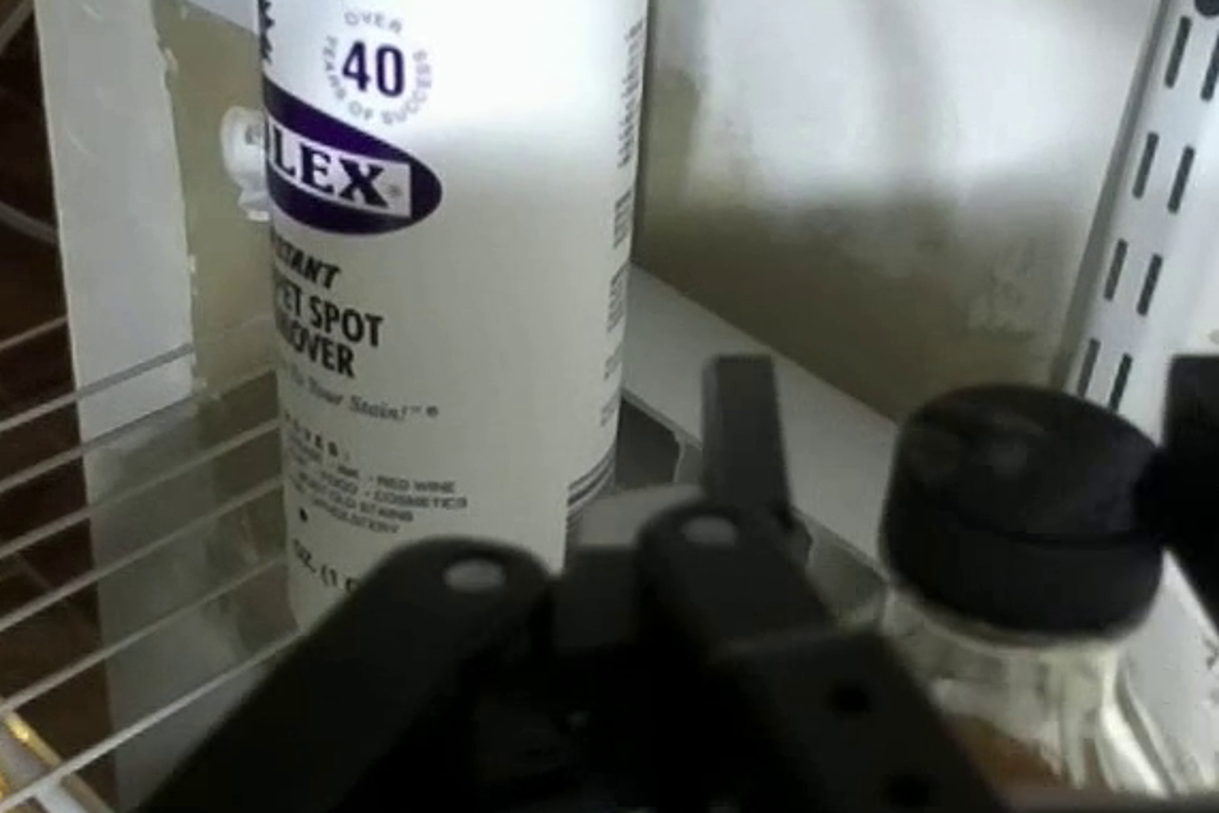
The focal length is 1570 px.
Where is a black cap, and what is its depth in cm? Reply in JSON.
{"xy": [1021, 545], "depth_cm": 15.8}
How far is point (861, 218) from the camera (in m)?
0.478
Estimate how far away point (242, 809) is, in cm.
9.2
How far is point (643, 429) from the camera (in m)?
0.437
